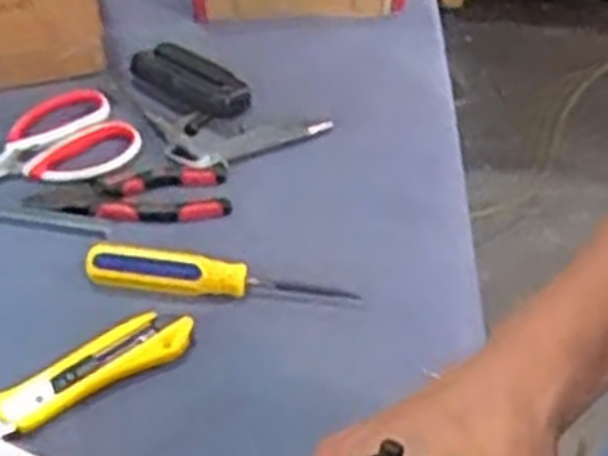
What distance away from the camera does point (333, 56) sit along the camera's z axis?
3.091 ft

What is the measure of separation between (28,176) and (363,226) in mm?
269

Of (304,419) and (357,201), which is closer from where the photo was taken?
(304,419)

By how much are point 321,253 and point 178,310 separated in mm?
119

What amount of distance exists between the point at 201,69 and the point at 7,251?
0.237 metres

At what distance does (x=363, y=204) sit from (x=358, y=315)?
0.356ft

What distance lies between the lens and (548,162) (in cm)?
194.8

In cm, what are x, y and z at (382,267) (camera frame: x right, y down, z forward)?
(6.0, 3.0, 78.5)

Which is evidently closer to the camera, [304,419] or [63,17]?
[304,419]

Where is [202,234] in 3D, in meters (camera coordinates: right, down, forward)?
(-0.076, 0.005, 0.788)

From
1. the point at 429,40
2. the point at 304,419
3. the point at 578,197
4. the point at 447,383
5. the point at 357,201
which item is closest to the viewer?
the point at 447,383

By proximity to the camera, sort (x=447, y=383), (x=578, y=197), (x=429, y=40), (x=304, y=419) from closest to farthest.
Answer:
(x=447, y=383) → (x=304, y=419) → (x=429, y=40) → (x=578, y=197)

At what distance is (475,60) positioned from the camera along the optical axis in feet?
6.593

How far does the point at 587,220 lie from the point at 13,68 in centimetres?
127.5

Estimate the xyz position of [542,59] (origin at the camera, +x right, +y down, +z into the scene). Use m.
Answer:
(0.475, -0.337, 2.049)

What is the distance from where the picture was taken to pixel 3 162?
0.842m

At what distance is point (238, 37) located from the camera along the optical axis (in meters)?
0.953

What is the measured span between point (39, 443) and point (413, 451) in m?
0.384

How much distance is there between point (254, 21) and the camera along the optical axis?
966mm

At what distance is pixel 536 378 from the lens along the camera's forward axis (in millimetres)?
366

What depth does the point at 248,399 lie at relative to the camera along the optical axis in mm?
712

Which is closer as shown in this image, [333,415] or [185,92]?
[333,415]

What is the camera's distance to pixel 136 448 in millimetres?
677
